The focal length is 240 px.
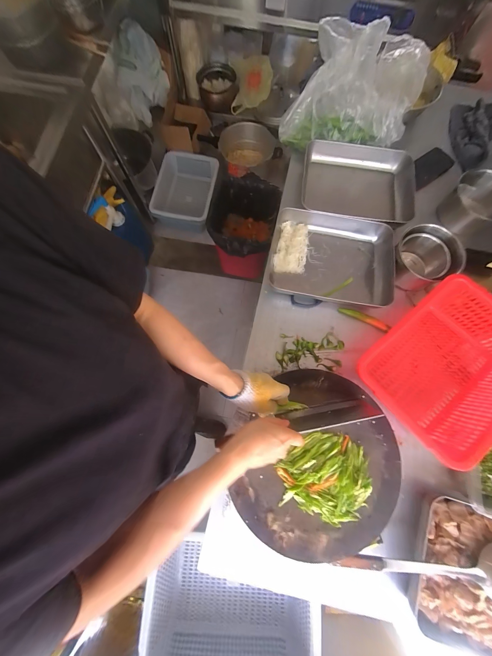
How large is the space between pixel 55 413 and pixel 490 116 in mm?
1349

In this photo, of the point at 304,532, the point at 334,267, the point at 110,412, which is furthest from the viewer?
the point at 334,267

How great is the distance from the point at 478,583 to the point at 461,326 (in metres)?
0.49

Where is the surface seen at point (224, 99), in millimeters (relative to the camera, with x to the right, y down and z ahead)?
(-129, -1371, 1463)

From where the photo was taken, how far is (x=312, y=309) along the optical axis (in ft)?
2.03

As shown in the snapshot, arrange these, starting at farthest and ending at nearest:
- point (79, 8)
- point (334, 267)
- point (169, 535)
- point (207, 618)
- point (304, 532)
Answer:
1. point (79, 8)
2. point (207, 618)
3. point (334, 267)
4. point (304, 532)
5. point (169, 535)

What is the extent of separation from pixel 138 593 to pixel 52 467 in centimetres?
124.1

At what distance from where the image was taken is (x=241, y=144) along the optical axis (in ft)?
5.32

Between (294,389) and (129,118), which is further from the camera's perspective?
(129,118)

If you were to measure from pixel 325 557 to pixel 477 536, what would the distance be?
0.28 metres

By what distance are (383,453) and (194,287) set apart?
50.38 inches

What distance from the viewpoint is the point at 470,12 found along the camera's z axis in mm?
1030

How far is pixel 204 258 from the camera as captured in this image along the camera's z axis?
1.51m

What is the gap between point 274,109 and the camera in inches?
56.22

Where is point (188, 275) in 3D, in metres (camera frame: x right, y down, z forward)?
(-0.356, -0.329, 1.517)

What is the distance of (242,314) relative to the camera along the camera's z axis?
145.4cm

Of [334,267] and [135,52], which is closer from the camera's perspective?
[334,267]

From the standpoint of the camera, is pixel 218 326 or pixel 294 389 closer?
pixel 294 389

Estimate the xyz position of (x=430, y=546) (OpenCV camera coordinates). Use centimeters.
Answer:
(35.5, 42.0, 46.9)

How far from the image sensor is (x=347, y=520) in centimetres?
45.6

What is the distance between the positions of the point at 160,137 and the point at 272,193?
0.91 m

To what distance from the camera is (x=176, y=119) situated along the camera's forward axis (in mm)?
1519

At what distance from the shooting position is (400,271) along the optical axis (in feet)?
2.06
